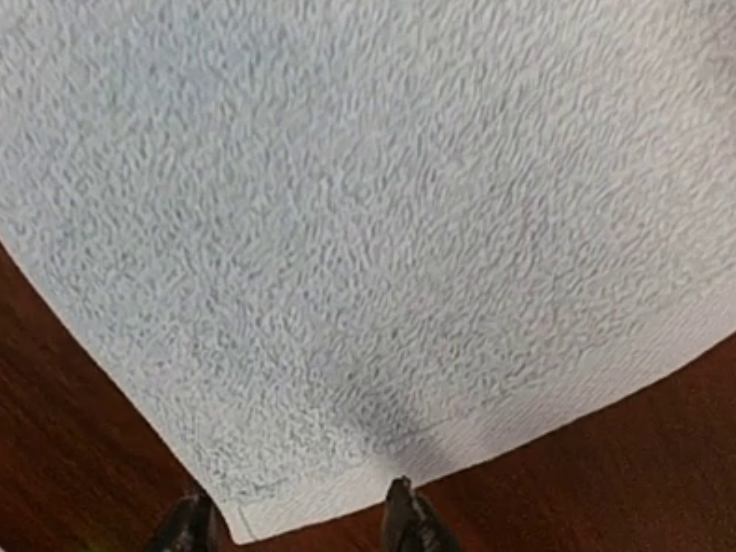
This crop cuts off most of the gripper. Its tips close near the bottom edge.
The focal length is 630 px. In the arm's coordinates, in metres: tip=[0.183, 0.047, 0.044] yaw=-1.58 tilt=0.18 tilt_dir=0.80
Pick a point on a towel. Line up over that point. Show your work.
Towel: at (399, 94)
Where the gripper would land: (323, 396)
Error right in the image ≈ 0.013 m
Error up in the image ≈ 0.063 m
Image right, in the arm's axes = (cos(yaw), sin(yaw)) = (cos(-1.58), sin(-1.58)) = (-0.009, -1.000)
Image up, in the arm's axes = (-sin(yaw), cos(yaw)) = (1.000, -0.009)
Move = error right × image right + error up × image up = 0.013 × (-0.009, -1.000) + 0.063 × (1.000, -0.009) = (0.063, -0.014) m
Goal = tip + move = (0.183, 0.047) + (0.063, -0.014) = (0.246, 0.033) m
Distance to move = √(0.063² + (-0.014)²) = 0.065 m
Lined up to begin with (within 0.02 m)? 0.065 ≥ 0.02, so no
